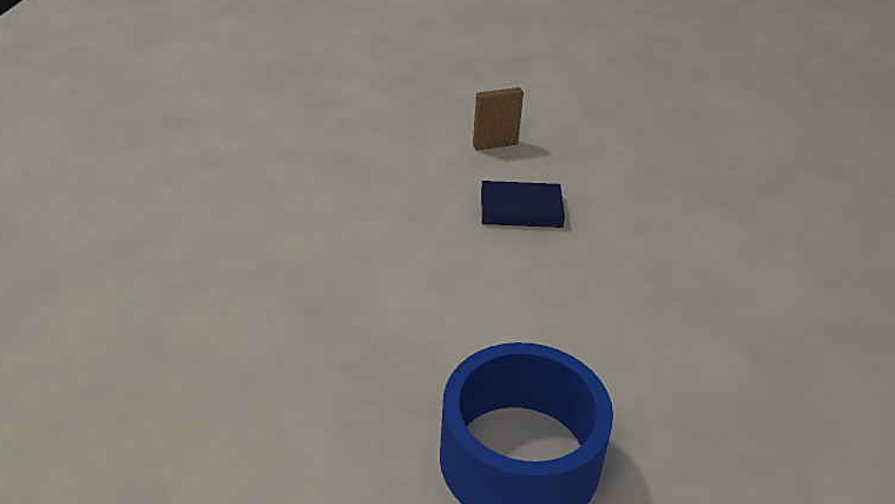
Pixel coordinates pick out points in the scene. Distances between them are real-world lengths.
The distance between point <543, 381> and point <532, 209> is 185 mm.
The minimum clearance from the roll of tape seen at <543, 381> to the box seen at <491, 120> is 267 mm.
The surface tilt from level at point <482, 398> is 90 degrees.
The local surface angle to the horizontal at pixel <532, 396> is 90 degrees.
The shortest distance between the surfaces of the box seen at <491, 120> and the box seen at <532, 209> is 58 mm.
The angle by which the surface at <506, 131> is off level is 90 degrees.
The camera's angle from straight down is 49 degrees.
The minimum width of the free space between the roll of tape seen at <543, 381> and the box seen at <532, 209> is 168 mm.
